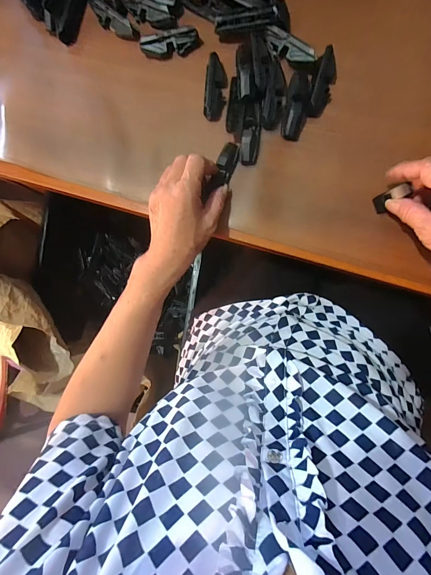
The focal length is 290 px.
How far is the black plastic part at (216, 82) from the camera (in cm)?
36.5
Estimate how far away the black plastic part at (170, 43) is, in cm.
36.9
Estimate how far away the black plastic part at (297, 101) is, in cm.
34.4
